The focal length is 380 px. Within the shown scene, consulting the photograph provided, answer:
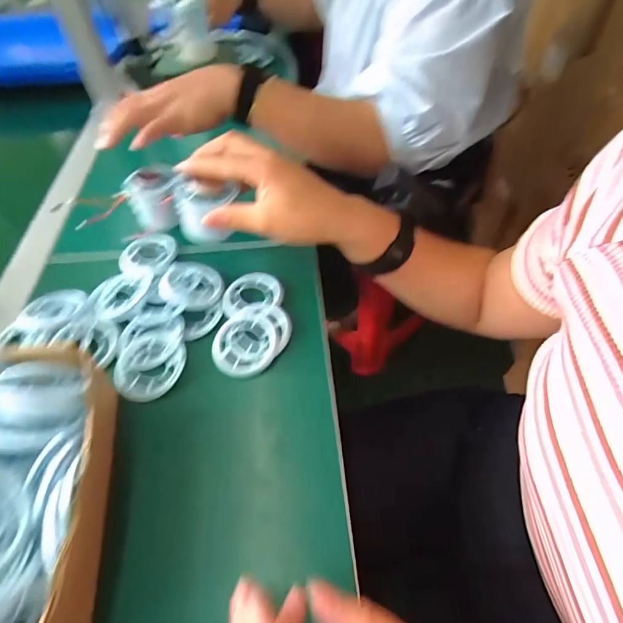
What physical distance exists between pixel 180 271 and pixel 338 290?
2.143 ft

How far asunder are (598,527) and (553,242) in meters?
0.18

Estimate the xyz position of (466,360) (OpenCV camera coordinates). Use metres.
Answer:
(0.439, 0.140, 1.082)

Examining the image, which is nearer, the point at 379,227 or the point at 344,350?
the point at 379,227

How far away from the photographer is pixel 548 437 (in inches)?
9.87

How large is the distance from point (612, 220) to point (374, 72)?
0.34 metres

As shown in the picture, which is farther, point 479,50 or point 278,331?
point 479,50

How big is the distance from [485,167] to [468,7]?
342 mm

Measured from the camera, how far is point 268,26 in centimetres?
76.5

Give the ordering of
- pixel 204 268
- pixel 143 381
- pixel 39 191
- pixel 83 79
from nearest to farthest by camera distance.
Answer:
pixel 143 381 < pixel 204 268 < pixel 83 79 < pixel 39 191

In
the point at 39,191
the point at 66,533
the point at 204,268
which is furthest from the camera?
the point at 39,191

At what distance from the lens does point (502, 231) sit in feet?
3.88

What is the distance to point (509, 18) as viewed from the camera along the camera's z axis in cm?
42.4

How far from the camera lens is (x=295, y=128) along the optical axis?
0.42 m

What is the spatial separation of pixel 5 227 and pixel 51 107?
0.26 metres

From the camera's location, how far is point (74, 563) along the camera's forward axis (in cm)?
20.2

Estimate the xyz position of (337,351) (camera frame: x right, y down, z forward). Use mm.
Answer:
(73, 112, 1063)

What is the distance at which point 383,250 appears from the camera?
1.152ft

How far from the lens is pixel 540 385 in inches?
10.40

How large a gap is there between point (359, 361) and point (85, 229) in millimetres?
777

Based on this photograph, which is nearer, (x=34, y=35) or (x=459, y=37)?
(x=459, y=37)

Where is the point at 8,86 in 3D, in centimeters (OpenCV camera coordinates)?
(-52.6, -39.2, 66.3)

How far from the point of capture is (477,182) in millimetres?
734
